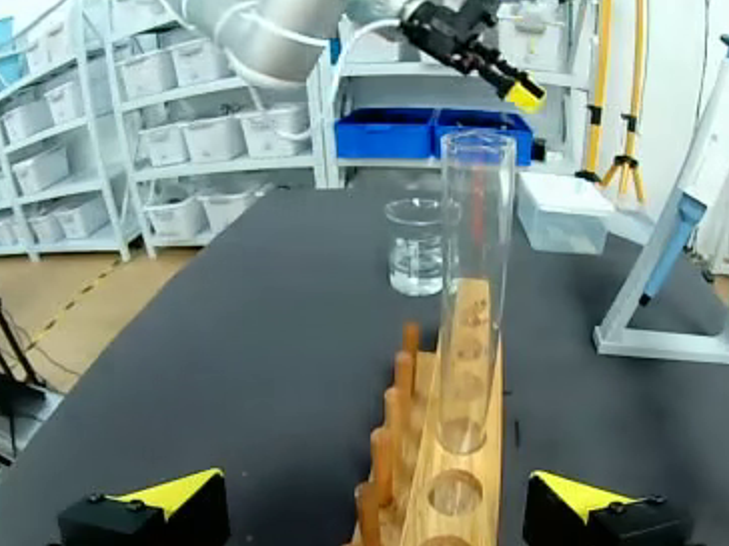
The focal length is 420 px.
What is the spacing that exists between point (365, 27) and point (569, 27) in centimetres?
180.8

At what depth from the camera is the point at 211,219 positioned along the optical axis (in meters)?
2.184

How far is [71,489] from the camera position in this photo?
0.229 meters

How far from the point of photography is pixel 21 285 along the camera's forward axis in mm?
2346

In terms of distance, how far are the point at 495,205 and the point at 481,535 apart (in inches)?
4.40

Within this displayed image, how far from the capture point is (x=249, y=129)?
6.115 ft

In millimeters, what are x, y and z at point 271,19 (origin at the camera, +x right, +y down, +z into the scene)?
(-104, -287, 404)

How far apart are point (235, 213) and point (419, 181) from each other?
0.966 m

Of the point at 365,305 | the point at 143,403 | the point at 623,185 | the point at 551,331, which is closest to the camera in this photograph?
the point at 143,403

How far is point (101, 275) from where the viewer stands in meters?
2.280

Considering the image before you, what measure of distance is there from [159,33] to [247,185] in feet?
3.908

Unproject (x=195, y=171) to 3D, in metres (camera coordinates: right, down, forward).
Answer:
(-0.871, -0.547, 2.031)

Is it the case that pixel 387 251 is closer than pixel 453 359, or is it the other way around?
pixel 453 359

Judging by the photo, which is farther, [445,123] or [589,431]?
[445,123]

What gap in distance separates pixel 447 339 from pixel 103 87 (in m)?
2.950

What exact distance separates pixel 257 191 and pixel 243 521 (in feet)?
6.864

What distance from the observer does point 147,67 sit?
1799 mm

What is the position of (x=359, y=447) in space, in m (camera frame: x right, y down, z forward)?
(-0.004, 0.116, 0.266)

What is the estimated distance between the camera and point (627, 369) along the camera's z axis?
0.306 m

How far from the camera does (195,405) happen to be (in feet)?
1.009

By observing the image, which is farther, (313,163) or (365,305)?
(313,163)

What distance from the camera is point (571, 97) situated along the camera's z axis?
1.872m

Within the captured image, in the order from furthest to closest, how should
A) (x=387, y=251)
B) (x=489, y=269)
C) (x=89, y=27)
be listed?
(x=89, y=27) > (x=387, y=251) > (x=489, y=269)
